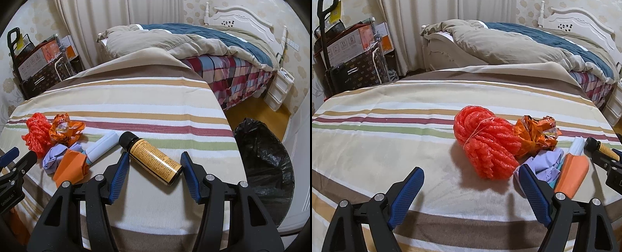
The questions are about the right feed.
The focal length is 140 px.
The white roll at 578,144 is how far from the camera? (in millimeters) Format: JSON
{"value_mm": 146}
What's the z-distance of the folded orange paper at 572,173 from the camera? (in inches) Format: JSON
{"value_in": 4.4}
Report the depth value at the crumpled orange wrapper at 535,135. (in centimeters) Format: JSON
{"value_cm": 13.7}
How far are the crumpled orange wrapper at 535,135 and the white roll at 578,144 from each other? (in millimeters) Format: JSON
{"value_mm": 80}
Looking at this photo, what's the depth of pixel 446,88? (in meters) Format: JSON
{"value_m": 0.251}
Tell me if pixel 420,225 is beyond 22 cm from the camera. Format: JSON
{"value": false}
